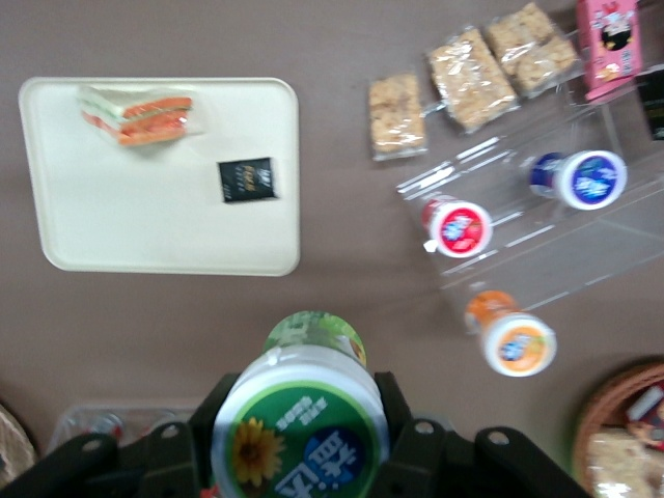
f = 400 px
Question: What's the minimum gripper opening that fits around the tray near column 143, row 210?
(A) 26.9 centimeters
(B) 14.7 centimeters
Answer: (A) 26.9 centimeters

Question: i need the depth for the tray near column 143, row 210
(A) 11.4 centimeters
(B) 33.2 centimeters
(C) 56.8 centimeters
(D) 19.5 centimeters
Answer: (C) 56.8 centimeters

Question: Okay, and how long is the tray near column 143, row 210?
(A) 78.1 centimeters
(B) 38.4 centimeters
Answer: (B) 38.4 centimeters

